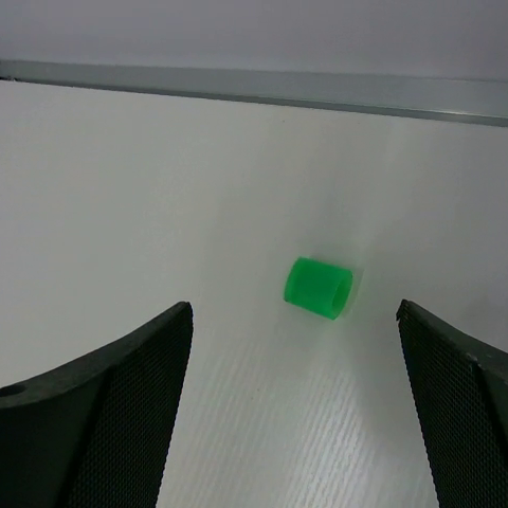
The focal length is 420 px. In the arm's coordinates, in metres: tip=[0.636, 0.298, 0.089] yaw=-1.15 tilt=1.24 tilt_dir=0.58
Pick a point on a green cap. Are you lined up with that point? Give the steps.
Green cap: at (316, 286)
Where the gripper would land if lowered straight down: (354, 338)
Gap right in the image ≈ -0.013 m
Gap up in the image ≈ 0.025 m
Image right, in the arm's axes = (cos(yaw), sin(yaw)) = (cos(-1.15), sin(-1.15)) = (0.408, -0.913)
Image up, in the arm's axes = (-sin(yaw), cos(yaw)) = (0.913, 0.408)
Move = gap right * image right + gap up * image up = -0.013 * (0.408, -0.913) + 0.025 * (0.913, 0.408) = (0.018, 0.022) m
Goal = tip + move = (0.636, 0.298) + (0.018, 0.022) = (0.654, 0.320) m
Length of the move = sqrt(0.018^2 + 0.022^2) = 0.028 m
Lined up (within 0.02 m)? 0.028 >= 0.02, so no
